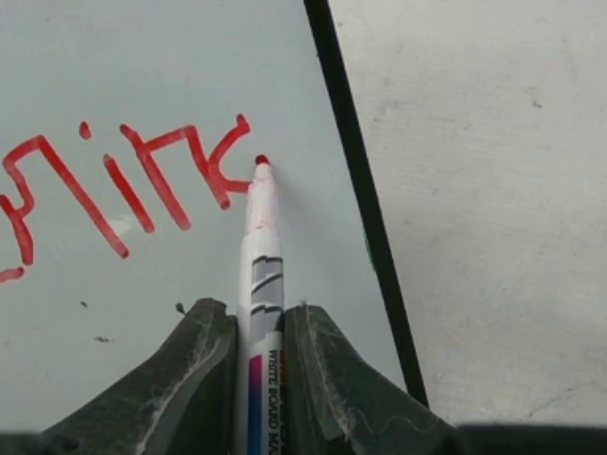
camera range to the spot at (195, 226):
19.2cm.
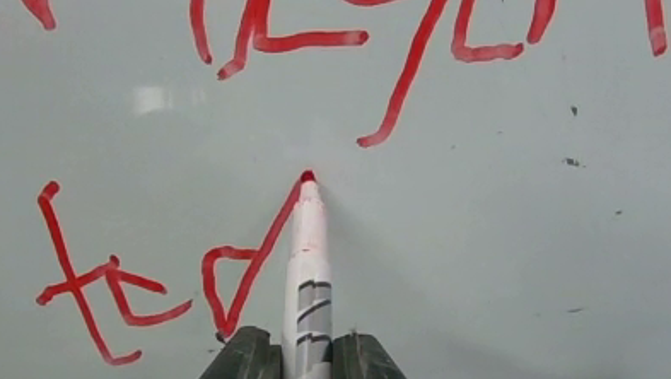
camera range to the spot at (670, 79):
17.1cm.
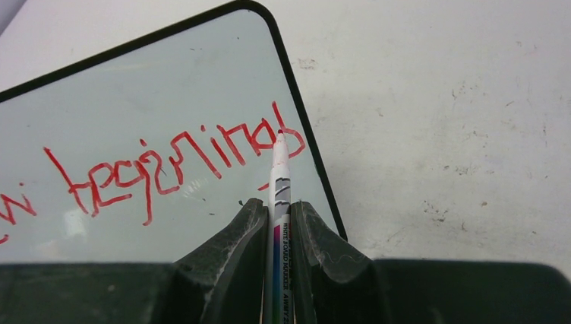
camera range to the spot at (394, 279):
3.1cm.
